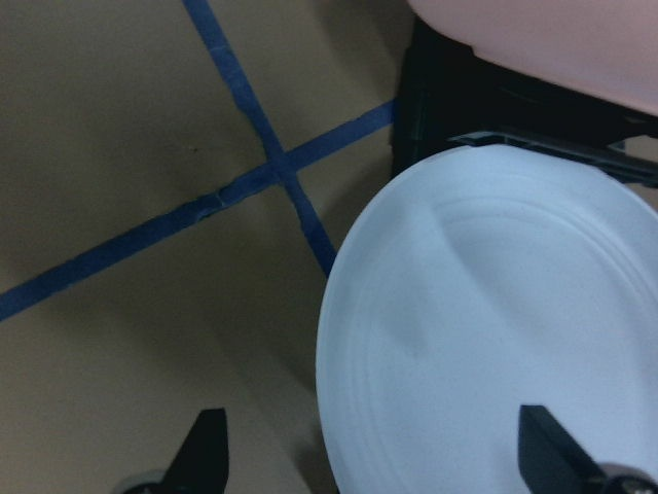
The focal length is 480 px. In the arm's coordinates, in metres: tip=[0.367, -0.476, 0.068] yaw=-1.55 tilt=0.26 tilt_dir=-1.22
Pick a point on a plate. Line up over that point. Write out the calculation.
Plate: at (491, 288)
Where the gripper would land: (340, 385)
Offset right in the image ≈ 0.078 m
Offset up in the image ≈ 0.035 m
Image right, in the arm's axes = (cos(yaw), sin(yaw)) = (cos(-1.55), sin(-1.55)) = (0.021, -1.000)
Image up, in the arm's axes = (-sin(yaw), cos(yaw)) = (1.000, 0.021)
Move = offset right × image right + offset up × image up = 0.078 × (0.021, -1.000) + 0.035 × (1.000, 0.021) = (0.037, -0.077) m
Target = tip + move = (0.367, -0.476) + (0.037, -0.077) = (0.404, -0.553) m
Length of the move = √(0.037² + (-0.077)²) = 0.085 m
Lined up before moving (within 0.02 m)? 0.085 ≥ 0.02, so no
